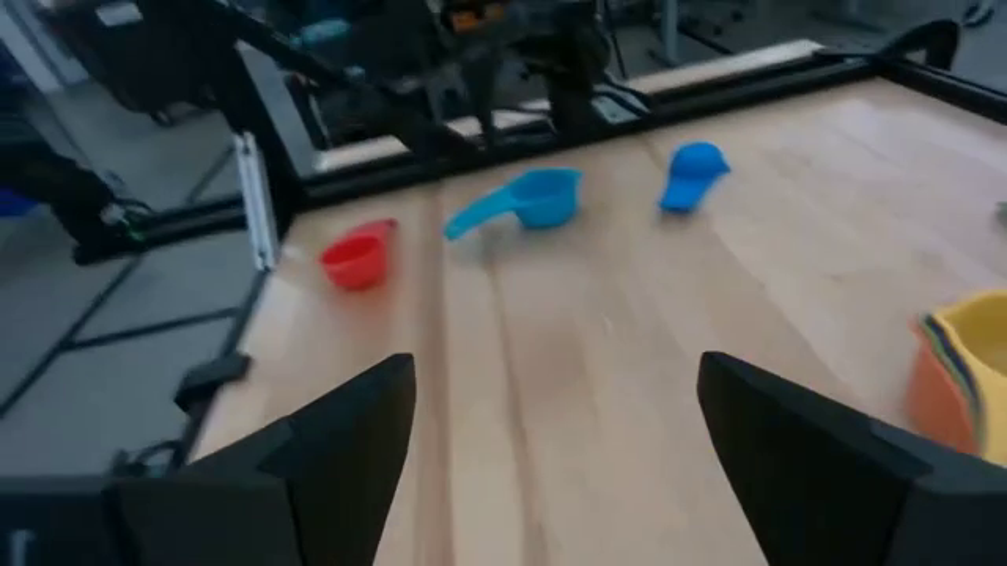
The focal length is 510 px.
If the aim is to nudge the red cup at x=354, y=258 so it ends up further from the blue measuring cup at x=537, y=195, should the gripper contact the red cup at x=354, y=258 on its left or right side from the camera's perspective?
right
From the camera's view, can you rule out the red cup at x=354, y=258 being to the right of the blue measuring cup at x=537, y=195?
yes
